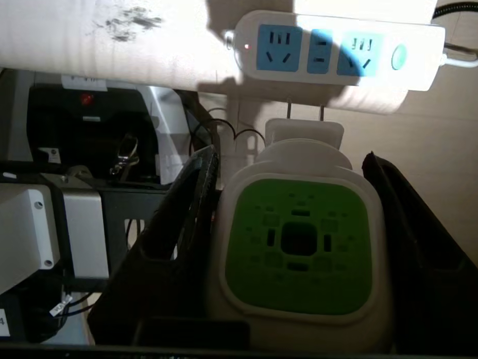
real length of the power strip (cm) = 17.3
grip width for the power strip (cm) = 5.1
the round blue button @ column 398, row 60 to the power strip @ column 307, row 48 dist (cm) = 7.7
camera-to-power strip distance (cm) = 26.9
the round blue button depth value (cm) = 27.4
